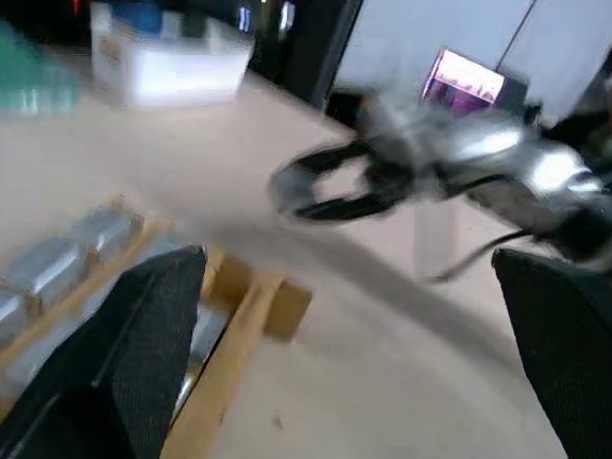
point (383, 163) depth estimate: 30.9cm
farther target (point (111, 52), point (355, 202)): Point (111, 52)
range to point (123, 14): 54.5cm
closer: point (343, 210) or point (129, 251): Point (129, 251)
point (540, 158) camera depth: 29.6cm
